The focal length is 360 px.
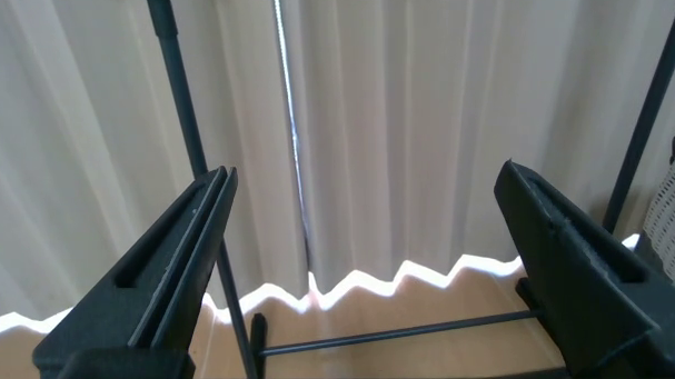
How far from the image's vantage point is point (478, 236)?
1.049m

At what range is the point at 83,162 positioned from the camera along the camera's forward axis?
2.666 ft

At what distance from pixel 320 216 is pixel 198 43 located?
0.467 m

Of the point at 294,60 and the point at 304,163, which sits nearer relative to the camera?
the point at 294,60

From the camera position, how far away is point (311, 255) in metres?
0.981

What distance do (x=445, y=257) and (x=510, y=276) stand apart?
0.704 ft

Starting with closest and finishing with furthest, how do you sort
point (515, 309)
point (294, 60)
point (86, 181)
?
point (294, 60) → point (86, 181) → point (515, 309)

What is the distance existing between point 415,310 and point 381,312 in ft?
0.300

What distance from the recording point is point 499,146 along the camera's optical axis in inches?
35.47

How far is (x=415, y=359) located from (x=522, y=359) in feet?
0.807

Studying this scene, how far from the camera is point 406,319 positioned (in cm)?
97.5

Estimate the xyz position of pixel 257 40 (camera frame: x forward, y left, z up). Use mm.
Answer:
(706, 155, 288)

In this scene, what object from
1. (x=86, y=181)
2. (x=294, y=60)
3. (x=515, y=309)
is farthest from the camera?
(x=515, y=309)

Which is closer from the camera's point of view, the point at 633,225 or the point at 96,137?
the point at 96,137

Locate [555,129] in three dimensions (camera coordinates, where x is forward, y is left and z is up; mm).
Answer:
(872, -520, 144)

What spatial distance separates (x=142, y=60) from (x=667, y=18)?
43.11 inches

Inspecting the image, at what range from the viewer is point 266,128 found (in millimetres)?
802

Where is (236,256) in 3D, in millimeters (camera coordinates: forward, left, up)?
(963, 268, -175)

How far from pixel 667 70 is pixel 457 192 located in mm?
469

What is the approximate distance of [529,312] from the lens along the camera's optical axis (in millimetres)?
931

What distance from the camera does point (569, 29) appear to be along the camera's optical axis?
750 mm

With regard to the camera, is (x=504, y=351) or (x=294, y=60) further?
(x=504, y=351)

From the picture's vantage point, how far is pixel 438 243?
40.19 inches
